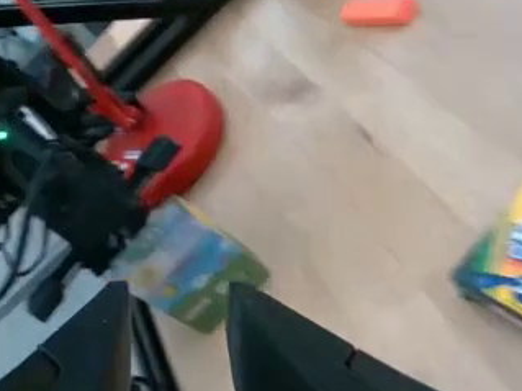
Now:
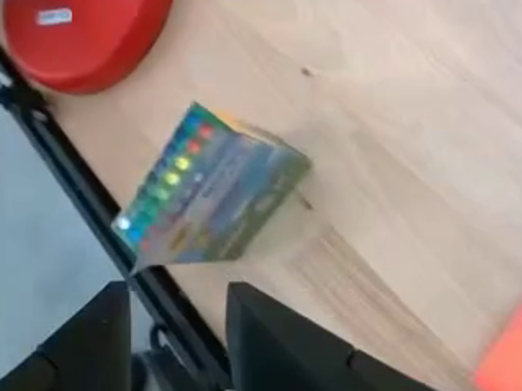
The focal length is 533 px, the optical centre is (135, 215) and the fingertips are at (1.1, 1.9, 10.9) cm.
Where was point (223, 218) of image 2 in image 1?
[184, 280]
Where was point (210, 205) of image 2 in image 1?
[170, 261]
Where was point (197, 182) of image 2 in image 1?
[159, 238]
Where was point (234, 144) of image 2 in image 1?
[187, 221]
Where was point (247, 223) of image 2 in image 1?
[210, 300]
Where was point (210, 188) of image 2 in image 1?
[167, 246]
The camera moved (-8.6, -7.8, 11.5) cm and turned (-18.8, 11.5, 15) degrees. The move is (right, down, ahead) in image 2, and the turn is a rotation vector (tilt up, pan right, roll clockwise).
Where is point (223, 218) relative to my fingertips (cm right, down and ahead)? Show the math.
Same point in image 1: (184, 280)
Lens distortion: small
Corrected for the turn = (184, 280) rotated by (18.8, -11.5, -15) degrees = (69, 104)
Parallax in x = 69 - 223 = -154 px
Pixels from centre = 69 - 135 = -66 px
Depth = (focal length × move right - pixels from centre × move ahead) / parallax = (533 × (-8.6) - (-66) × 11.5) / (-154) = (-4583.8 - (-759)) / (-154) = -3824.8 / (-154) = 24.8 cm
Right of the camera = (x - centre x) × depth / focal length = (223 - 135) × 24.8 / 533 = 4.1 cm
Down from the camera = (y - centre y) × depth / focal length = (218 - 215) × 24.8 / 533 = 0.1 cm
From the fingertips = (right, down, depth) - fingertips = (4.1, 0.1, 24.8) - (1.1, 1.9, 10.9) = (3.0, -1.8, 13.9) cm
If I closed now, would that point be between the fingertips? no
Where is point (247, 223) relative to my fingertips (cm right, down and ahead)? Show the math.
Same point in image 1: (210, 300)
Lens distortion: small
Corrected for the turn = (210, 300) rotated by (18.8, -11.5, -15) degrees = (99, 117)
Parallax in x = 99 - 247 = -148 px
Pixels from centre = 99 - 135 = -36 px
Depth = (focal length × move right - pixels from centre × move ahead) / parallax = (533 × (-8.6) - (-36) × 11.5) / (-148) = (-4583.8 - (-414)) / (-148) = -4169.8 / (-148) = 28.2 cm
Right of the camera = (x - centre x) × depth / focal length = (247 - 135) × 28.2 / 533 = 5.9 cm
Down from the camera = (y - centre y) × depth / focal length = (223 - 215) × 28.2 / 533 = 0.4 cm
From the fingertips = (right, down, depth) - fingertips = (5.9, 0.4, 28.2) - (1.1, 1.9, 10.9) = (4.8, -1.5, 17.3) cm
If I closed now, would that point be between the fingertips? no
